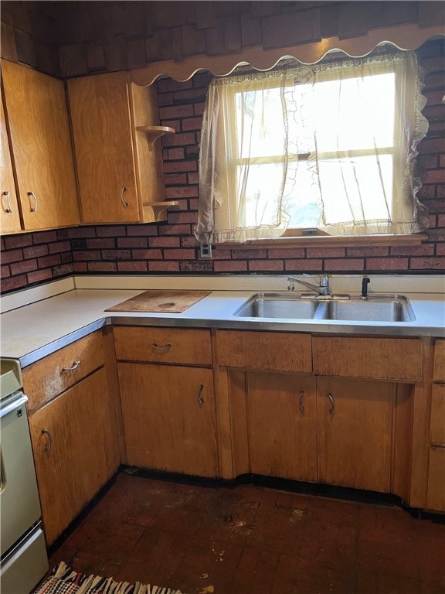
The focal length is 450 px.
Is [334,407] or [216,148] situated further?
[216,148]

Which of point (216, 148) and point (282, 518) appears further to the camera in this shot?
point (216, 148)

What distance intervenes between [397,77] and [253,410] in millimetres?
1714

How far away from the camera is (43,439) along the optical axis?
176cm

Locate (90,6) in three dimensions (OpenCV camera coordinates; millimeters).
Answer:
(-632, -1385, 2145)

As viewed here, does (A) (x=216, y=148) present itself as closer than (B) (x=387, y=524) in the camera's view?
No

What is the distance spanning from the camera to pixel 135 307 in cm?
227

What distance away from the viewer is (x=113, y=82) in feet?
7.36

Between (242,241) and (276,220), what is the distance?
0.22 m

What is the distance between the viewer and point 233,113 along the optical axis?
2.40 metres

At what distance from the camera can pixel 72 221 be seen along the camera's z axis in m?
2.41

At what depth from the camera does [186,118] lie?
8.14 feet

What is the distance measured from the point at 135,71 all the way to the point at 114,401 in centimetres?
162

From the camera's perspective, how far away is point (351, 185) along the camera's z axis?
226cm

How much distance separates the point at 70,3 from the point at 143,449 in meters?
2.22

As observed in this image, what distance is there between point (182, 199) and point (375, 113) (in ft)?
3.61

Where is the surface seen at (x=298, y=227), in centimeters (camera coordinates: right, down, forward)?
(41, -37, 243)

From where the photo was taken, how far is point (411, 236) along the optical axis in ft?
7.34

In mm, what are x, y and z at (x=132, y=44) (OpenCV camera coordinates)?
(-425, -1192, 2123)

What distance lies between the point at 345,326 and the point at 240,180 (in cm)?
104

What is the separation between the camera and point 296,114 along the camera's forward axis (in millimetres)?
2277
